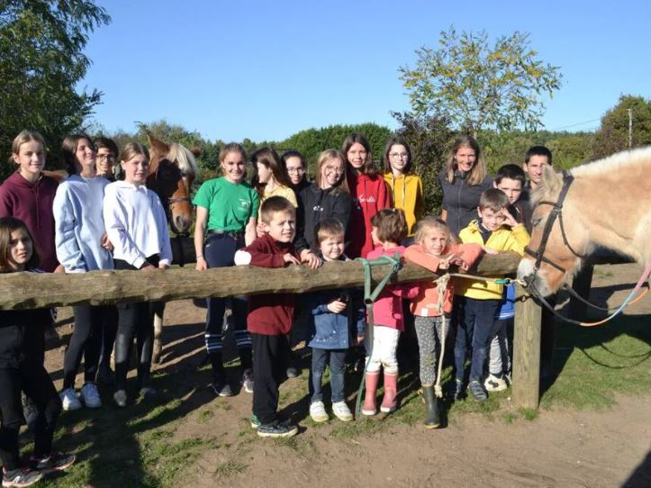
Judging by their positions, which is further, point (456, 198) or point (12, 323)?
point (456, 198)

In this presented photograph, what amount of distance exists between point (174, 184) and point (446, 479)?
3873 mm

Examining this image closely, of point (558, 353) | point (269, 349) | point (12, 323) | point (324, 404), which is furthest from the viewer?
point (558, 353)

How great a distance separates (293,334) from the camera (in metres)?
6.90

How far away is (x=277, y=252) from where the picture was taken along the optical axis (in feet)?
12.1

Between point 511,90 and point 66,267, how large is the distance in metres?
10.3

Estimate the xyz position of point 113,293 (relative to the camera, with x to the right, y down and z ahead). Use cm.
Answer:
(-124, 29, 304)

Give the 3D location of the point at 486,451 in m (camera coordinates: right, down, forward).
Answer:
(1.15, 1.48, 3.77)

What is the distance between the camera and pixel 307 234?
4674 millimetres

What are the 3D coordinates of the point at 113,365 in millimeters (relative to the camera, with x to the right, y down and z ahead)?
(-2294, 1306, 5642)

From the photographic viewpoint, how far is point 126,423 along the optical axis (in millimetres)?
4175

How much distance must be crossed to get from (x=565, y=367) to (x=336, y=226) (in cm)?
318

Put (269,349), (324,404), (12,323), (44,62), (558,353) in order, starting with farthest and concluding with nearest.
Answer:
(44,62)
(558,353)
(324,404)
(269,349)
(12,323)

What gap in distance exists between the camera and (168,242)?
439 cm

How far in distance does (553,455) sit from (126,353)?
3.36m

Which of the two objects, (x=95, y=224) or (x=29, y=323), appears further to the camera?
(x=95, y=224)

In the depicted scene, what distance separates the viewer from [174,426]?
417cm

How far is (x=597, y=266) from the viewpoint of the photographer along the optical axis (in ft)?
38.2

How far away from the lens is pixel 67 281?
2.92 m

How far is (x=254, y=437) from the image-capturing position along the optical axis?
3.94m

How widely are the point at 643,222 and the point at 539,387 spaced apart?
2.05 meters

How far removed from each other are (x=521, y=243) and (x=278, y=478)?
276 centimetres
